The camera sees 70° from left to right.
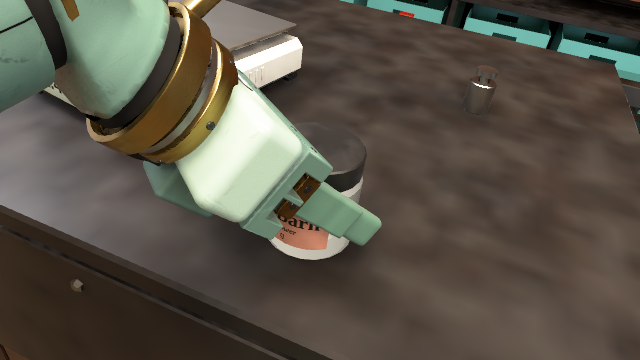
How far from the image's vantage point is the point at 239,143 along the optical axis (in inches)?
7.27

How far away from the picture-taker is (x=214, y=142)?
0.195m

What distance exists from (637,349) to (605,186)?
185 mm

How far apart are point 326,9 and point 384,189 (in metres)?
0.485

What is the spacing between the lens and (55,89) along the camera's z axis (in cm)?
39.4

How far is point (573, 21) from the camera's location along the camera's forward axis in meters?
1.628

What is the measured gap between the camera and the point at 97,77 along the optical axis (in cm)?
16.3

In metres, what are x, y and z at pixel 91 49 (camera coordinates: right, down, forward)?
(-0.078, -0.044, 0.156)

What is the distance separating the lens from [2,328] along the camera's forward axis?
0.413 metres

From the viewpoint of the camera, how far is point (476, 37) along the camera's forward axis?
73.2 centimetres

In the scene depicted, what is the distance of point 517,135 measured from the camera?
1.560 feet

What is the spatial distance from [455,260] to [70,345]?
310 millimetres

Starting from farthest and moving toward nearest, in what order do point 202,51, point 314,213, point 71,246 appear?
1. point 71,246
2. point 314,213
3. point 202,51

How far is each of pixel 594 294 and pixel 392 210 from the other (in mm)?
144

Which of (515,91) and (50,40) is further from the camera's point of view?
(515,91)

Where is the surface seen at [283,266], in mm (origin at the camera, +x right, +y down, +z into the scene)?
(-23, 55, 292)

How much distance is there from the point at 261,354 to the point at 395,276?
9.6cm

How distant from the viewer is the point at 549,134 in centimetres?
48.6

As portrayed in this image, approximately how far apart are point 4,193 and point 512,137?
0.444 metres

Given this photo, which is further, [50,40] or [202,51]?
[202,51]

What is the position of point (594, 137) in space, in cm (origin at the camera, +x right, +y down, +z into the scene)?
(29.4, -4.5, 49.3)

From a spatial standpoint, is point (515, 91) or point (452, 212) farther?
point (515, 91)

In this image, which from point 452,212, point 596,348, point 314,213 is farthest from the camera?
point 452,212
